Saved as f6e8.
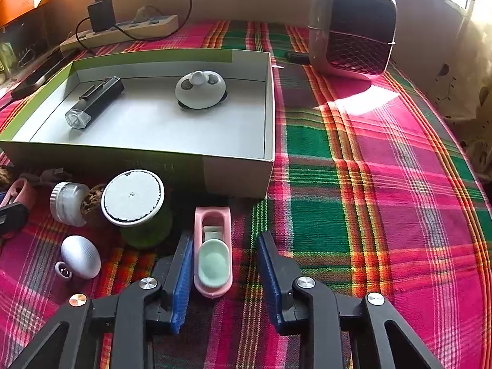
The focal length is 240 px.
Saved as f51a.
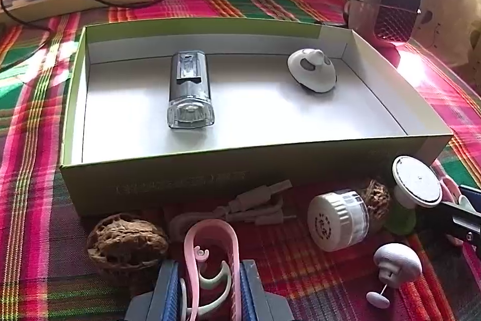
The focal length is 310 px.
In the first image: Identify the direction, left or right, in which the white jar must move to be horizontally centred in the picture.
right

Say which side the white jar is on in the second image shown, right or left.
right

